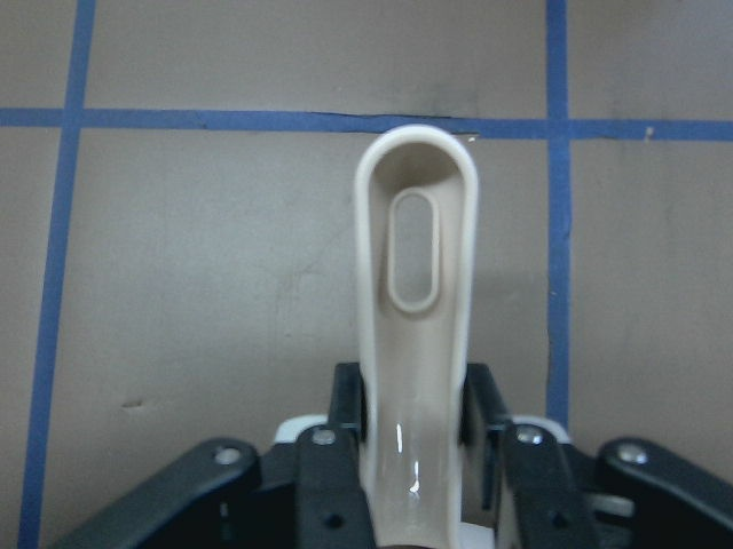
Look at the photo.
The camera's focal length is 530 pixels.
**Estimate the camera's range to point (x=285, y=223). [centimetres] Number only.**
25.9

**Estimate, in the real 3D scene, the distance from point (x=682, y=342) to point (x=234, y=313). [centimetres] Number only.**
20.7

**Which is closer to where the photo was taken from, point (x=234, y=313) or point (x=481, y=490)?**
point (x=481, y=490)

**At what distance from the camera does point (x=682, y=342) appear? [centimetres] Number only.**
23.8

